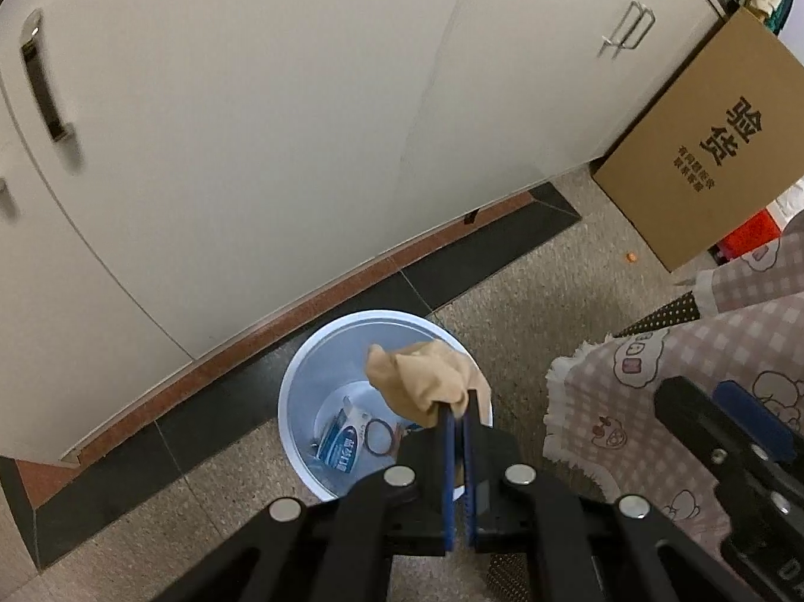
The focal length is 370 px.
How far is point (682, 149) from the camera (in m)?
0.856
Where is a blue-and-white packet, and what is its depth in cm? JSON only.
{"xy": [336, 442], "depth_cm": 55.4}
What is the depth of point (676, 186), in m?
0.933
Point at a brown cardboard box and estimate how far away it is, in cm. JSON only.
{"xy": [717, 147], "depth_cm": 76.4}
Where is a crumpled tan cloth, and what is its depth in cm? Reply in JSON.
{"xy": [420, 379], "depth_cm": 11.5}
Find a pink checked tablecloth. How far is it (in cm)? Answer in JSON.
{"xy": [746, 353], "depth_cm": 21.8}
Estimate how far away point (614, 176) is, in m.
1.088
